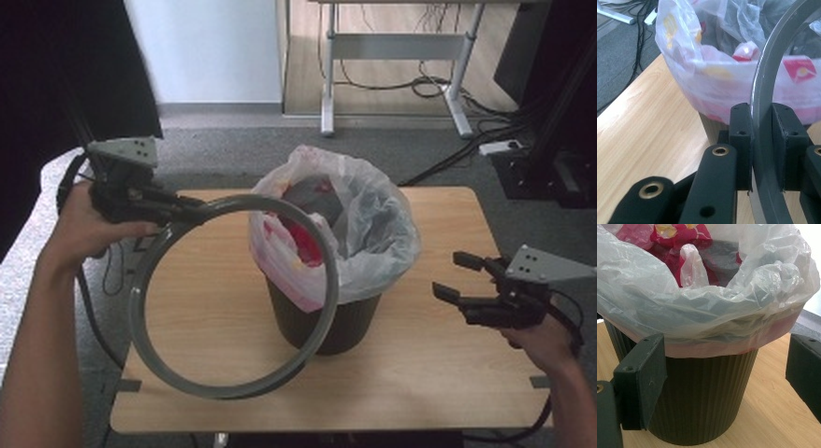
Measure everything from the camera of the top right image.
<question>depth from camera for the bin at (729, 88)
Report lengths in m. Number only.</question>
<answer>0.185</answer>
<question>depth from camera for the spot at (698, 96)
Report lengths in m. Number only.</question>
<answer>0.209</answer>
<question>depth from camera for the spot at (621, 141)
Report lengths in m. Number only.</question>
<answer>0.513</answer>
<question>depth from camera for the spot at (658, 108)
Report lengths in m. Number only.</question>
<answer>0.555</answer>
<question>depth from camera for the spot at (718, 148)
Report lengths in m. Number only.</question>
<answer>0.074</answer>
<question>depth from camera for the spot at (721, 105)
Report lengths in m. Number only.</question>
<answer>0.203</answer>
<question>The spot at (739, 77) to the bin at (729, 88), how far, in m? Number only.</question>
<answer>0.015</answer>
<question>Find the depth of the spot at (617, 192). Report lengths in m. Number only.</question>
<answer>0.449</answer>
